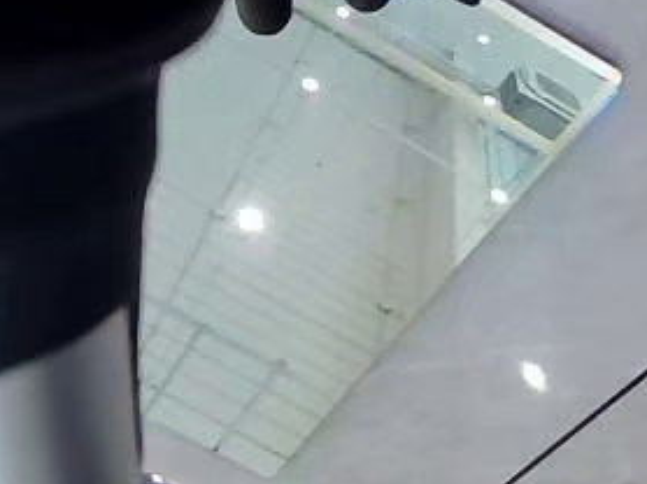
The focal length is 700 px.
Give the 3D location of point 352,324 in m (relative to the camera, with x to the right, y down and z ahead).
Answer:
(0.026, 0.077, 0.693)

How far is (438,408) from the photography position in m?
0.757

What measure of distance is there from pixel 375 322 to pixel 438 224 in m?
0.126

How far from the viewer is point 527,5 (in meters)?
0.494

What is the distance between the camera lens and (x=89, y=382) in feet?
0.229

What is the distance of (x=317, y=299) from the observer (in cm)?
67.8

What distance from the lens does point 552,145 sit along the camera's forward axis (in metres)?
0.558

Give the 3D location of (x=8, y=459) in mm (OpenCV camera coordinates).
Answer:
(-30, 20, 68)

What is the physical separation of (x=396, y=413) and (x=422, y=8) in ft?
1.433

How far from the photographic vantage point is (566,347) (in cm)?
68.6

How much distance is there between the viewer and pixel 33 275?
0.059m

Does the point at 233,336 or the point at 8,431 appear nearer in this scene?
the point at 8,431

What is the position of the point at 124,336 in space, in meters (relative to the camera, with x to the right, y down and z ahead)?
(-0.021, 0.010, 0.074)

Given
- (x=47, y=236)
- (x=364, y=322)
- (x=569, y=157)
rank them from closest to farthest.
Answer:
(x=47, y=236)
(x=569, y=157)
(x=364, y=322)

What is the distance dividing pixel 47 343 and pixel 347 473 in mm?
811

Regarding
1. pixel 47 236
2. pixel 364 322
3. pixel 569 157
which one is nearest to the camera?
pixel 47 236

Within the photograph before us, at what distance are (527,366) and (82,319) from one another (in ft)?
2.246

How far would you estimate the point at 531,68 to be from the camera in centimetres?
52.2

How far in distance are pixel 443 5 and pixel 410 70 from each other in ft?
0.178

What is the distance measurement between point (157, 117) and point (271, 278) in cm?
60.7

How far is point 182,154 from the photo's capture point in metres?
0.597

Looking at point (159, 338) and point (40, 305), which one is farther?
point (159, 338)

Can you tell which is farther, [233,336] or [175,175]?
[233,336]
